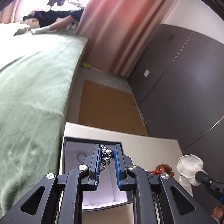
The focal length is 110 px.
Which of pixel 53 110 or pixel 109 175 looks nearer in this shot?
pixel 109 175

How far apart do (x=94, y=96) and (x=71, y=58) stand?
592 millimetres

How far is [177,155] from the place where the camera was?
1.095ft

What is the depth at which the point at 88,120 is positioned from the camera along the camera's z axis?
84.2cm

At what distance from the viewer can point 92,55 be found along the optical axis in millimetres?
1333

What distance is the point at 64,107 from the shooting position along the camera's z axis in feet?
0.924

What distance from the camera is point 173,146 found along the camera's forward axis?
0.353 metres

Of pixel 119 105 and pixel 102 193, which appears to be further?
pixel 119 105

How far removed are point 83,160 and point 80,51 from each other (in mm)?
743

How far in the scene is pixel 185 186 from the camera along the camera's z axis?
0.776ft

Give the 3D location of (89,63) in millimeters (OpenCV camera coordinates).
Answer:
(-326, -726, 1434)

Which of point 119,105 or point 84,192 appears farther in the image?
point 119,105

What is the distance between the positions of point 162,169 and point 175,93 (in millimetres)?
803

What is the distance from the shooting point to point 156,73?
3.607 feet

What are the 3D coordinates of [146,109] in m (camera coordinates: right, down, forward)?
(0.388, -0.033, 1.147)

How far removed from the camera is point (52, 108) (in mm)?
241

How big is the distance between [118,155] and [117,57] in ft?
5.055
